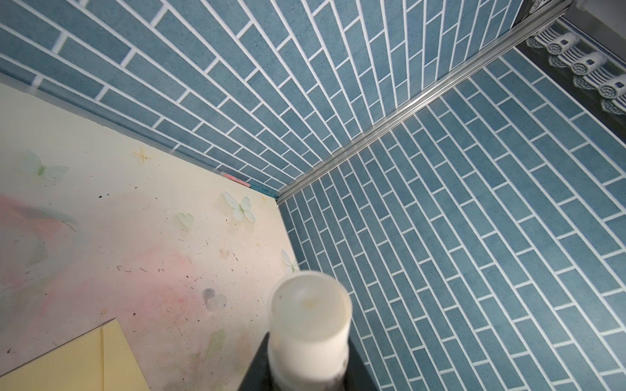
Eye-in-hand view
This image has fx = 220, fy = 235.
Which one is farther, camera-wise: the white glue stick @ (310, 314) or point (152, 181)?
Point (152, 181)
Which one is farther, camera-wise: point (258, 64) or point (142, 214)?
Point (258, 64)
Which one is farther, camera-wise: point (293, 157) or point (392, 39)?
Point (293, 157)
